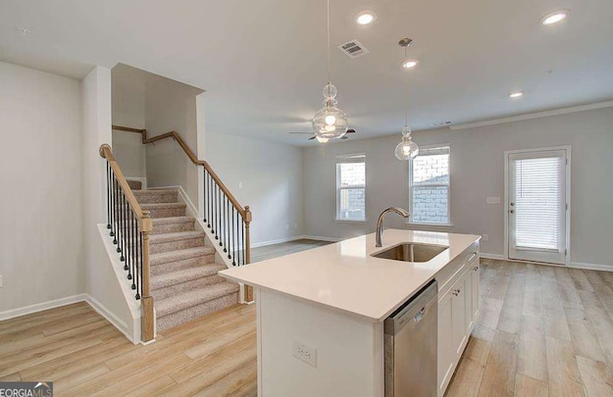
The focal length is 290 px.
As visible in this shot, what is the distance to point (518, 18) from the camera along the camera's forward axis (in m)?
2.21

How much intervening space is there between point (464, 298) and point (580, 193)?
13.5 feet

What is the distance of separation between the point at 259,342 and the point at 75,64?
3403mm

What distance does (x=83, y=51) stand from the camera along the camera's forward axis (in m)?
2.72

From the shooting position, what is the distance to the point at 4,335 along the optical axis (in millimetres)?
2596

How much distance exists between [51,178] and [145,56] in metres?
1.81

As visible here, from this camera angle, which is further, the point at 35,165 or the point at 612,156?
the point at 612,156

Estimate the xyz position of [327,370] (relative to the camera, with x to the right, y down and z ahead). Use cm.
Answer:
(9, 75, 125)

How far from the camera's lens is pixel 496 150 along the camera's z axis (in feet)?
17.6

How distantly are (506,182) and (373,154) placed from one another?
2.75 metres

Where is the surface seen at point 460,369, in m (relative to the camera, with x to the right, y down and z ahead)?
(1.14, 1.27, 2.14)

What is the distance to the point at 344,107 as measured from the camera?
14.6ft

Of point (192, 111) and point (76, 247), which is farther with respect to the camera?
point (192, 111)

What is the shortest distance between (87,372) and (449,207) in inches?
238

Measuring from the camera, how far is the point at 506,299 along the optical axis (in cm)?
347

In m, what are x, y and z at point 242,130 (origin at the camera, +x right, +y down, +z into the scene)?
(-1.34, -1.43, 6.06)

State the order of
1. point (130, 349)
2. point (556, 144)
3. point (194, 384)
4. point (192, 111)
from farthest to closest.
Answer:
point (556, 144)
point (192, 111)
point (130, 349)
point (194, 384)

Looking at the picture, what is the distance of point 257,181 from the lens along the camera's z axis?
22.9 ft

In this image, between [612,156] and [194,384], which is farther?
[612,156]

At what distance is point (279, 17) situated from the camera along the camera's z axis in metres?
2.19

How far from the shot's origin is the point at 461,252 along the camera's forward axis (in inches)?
80.3

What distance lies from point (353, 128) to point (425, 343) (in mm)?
5035

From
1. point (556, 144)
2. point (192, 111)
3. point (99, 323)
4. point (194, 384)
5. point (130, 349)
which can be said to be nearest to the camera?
point (194, 384)
